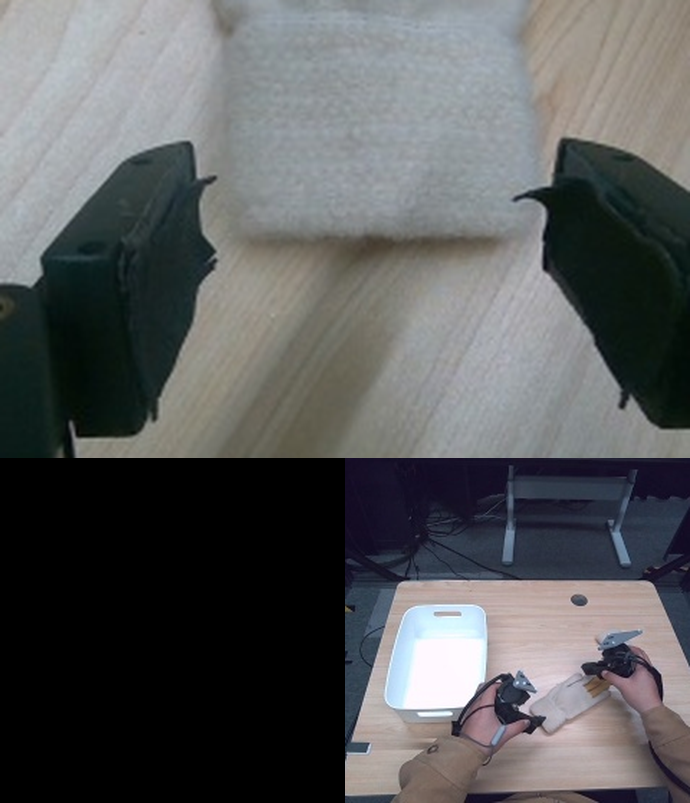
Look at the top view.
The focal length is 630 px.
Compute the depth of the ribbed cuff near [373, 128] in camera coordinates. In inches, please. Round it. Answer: 6in or so.
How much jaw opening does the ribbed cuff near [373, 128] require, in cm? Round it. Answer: 5cm, roughly.
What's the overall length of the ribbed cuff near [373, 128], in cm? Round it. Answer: It's about 8cm long.
